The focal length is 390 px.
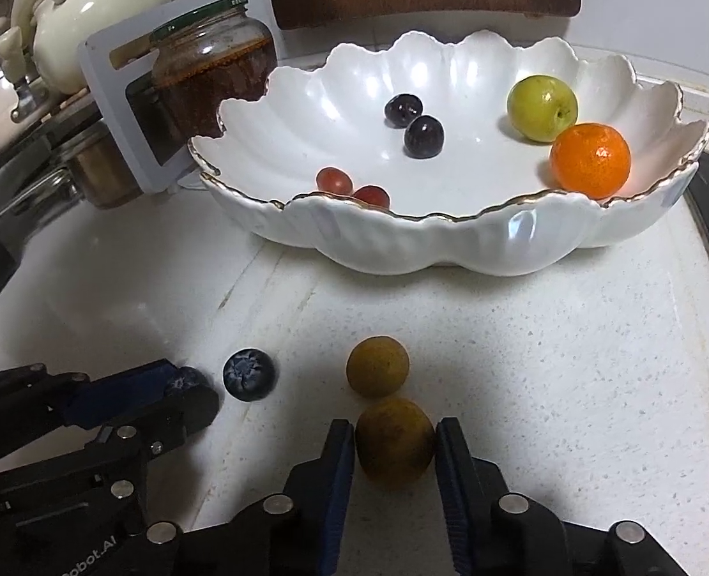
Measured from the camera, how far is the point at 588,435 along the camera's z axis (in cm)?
11.2

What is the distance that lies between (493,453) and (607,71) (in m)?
0.267

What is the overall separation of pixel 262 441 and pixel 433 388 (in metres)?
0.069

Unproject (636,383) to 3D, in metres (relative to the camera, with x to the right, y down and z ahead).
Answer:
(0.107, 0.035, 0.119)

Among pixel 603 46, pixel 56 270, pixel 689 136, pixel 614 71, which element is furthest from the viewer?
pixel 56 270

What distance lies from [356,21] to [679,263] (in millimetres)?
336

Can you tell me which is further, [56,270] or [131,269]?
[56,270]

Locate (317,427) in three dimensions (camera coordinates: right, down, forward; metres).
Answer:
(-0.014, 0.052, 0.141)

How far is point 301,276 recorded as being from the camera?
202 mm

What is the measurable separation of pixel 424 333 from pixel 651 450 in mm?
102

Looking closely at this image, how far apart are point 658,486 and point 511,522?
3.01 inches

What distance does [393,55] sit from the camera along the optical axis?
0.294 m

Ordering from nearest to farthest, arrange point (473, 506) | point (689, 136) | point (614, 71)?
point (473, 506) → point (689, 136) → point (614, 71)

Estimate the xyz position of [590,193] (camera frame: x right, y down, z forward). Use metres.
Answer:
(0.119, -0.052, 0.172)

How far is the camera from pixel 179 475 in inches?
5.41

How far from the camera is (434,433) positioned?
4.52 inches

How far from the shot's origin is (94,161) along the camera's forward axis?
31.5 centimetres

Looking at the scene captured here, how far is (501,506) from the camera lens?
0.228ft

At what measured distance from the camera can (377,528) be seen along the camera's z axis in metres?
0.110

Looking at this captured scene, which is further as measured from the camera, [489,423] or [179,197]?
[179,197]

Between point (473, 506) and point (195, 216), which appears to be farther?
point (195, 216)

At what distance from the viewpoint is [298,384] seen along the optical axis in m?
0.156

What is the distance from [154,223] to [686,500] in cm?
37.6
